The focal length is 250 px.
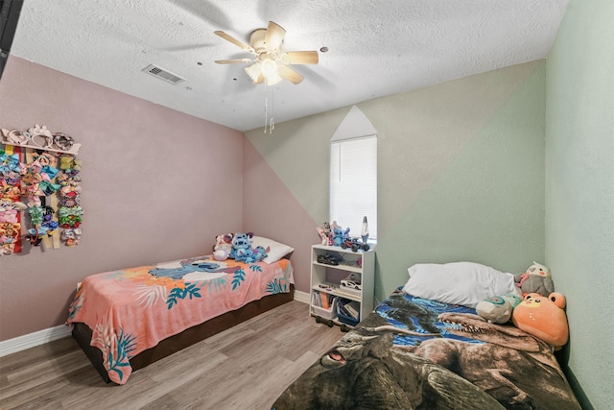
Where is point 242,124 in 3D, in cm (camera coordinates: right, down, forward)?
(-100, -124, 379)

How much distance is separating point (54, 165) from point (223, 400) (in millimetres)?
2618

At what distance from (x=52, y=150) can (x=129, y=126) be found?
749 mm

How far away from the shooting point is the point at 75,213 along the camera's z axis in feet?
7.99

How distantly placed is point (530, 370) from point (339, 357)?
0.93m

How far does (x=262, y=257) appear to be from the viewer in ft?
10.6

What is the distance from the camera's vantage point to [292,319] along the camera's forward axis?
286cm

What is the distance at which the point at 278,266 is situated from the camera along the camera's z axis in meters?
3.22

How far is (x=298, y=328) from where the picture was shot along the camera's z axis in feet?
8.66

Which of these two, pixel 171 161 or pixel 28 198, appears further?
pixel 171 161

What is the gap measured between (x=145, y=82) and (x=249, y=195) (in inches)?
79.4

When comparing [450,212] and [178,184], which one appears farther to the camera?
[178,184]

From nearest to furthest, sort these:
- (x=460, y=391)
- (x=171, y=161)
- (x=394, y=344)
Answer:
(x=460, y=391) < (x=394, y=344) < (x=171, y=161)

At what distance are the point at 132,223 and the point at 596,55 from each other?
3.91 m

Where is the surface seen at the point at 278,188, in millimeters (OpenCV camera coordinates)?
(-424, -245, 3678)

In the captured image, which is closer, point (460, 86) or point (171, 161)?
point (460, 86)

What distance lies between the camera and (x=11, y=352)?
2.13 m

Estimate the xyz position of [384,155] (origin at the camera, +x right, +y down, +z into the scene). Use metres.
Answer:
(0.88, -0.57, 2.78)

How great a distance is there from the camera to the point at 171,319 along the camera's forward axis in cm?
214

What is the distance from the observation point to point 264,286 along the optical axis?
9.76ft

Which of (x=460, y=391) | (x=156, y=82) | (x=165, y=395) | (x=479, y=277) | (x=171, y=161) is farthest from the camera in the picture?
(x=171, y=161)

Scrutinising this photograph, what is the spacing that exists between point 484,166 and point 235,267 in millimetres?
2798

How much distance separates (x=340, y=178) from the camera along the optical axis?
3146mm
